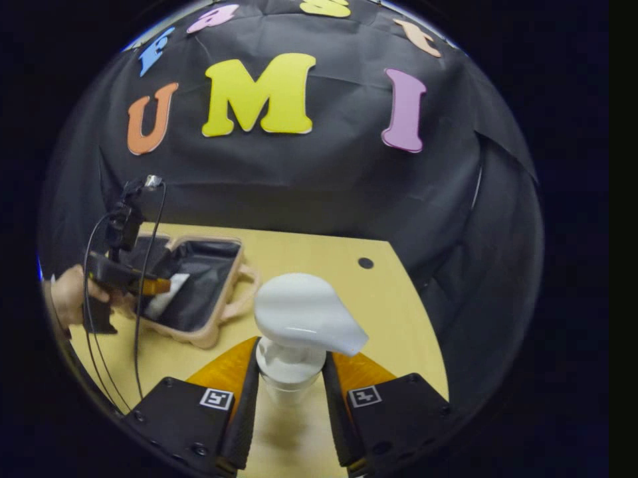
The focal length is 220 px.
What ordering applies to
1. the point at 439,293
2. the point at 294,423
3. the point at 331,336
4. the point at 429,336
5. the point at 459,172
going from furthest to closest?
the point at 439,293
the point at 459,172
the point at 429,336
the point at 294,423
the point at 331,336

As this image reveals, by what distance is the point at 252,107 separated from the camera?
56.6 cm

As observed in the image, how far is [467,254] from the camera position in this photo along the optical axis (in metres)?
0.846

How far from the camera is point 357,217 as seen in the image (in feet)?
2.630

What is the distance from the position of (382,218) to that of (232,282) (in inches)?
23.43

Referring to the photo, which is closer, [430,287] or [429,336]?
[429,336]

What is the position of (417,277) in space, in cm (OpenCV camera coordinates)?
(50.2, 20.6, 101.3)

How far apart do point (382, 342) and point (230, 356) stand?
0.423 meters

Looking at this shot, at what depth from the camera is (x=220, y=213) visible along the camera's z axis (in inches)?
29.91

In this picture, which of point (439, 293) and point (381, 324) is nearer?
point (381, 324)

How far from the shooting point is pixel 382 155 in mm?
670

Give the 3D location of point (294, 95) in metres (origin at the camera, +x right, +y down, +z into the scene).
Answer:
(-0.052, -0.521, 0.554)

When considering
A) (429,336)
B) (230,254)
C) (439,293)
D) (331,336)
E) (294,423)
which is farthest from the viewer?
(439,293)

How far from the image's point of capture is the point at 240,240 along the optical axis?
1.862 ft

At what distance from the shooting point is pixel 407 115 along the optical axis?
587 millimetres

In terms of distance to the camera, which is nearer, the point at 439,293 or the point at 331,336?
the point at 331,336

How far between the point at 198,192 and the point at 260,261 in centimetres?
39.7

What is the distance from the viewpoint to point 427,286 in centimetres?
104.7

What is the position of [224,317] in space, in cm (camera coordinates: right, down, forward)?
(-19.3, 18.2, 39.4)

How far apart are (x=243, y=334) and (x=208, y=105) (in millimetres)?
811

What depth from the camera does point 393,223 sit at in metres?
0.827

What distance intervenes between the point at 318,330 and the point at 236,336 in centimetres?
39.9

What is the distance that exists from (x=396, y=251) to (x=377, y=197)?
297 mm
